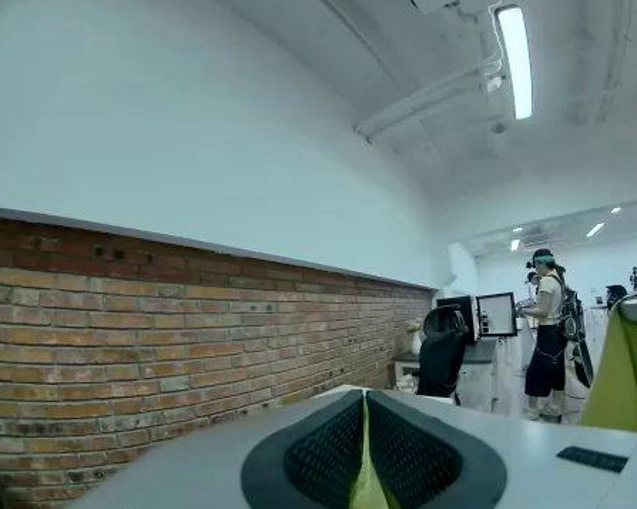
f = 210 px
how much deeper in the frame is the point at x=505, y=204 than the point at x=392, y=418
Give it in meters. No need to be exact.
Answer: 2.1
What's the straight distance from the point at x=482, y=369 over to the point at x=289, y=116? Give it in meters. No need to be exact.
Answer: 2.0
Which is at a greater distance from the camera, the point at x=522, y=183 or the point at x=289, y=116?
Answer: point at x=522, y=183
